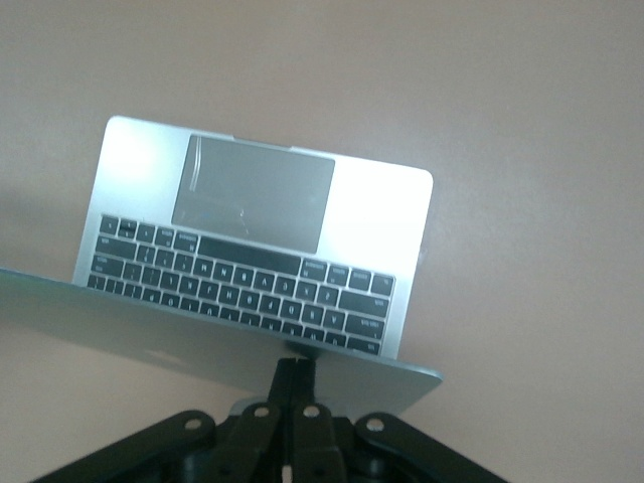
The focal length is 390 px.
### how far away is the surface at 342,54 from the camera in this shot
[centimetres]
34.9 cm from the camera.

### What depth does the camera see the surface at 274,306 at? [centimetres]
Close to 33.4 cm.

### I need to know: is the surface at 210,274 over 25 cm from the camera? Return a boolean.
True

### Depth estimate for the surface at 250,260, please. [centimetres]
33.8 cm or so.

### What depth would a depth sensor at the camera report for the surface at 611,199? [centimetres]
About 31.6 cm.

